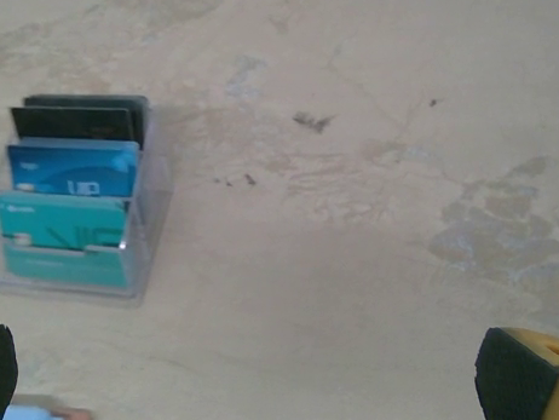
(1) Estimate how much forward motion is left before the fingertips come level with the card near (33, 120). (in mm) Digits only.
Solution: 232
(2) teleop check: sideways distance from claw to the card near (33, 120), in mm?
Solution: left by 142
